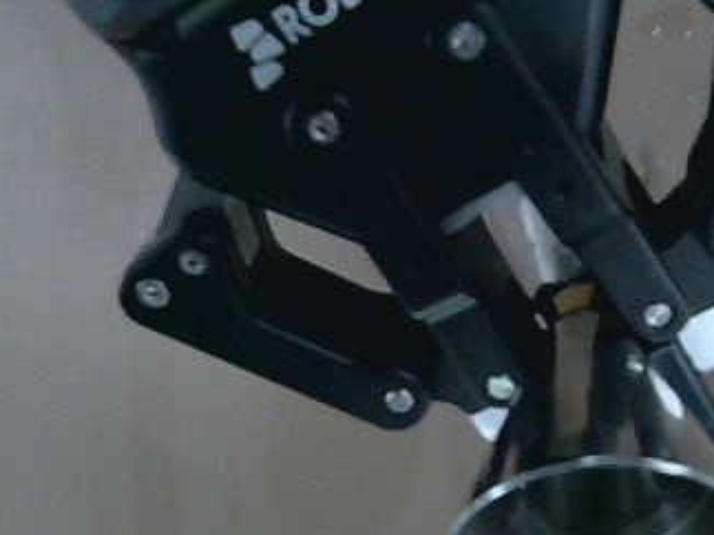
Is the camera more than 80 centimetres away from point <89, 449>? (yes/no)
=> No
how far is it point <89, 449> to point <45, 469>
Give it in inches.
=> 1.2 inches
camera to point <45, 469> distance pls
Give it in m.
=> 0.528 metres
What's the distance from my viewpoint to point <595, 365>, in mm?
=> 163 millimetres
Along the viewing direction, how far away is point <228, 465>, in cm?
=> 50.1 centimetres
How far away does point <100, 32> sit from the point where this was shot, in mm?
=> 151 millimetres
